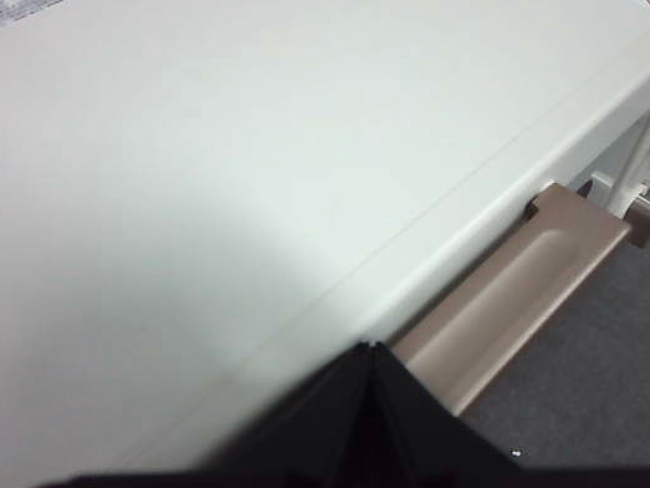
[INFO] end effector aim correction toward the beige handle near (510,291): 36mm to the right, then 7mm up.
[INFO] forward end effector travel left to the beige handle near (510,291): 32mm.
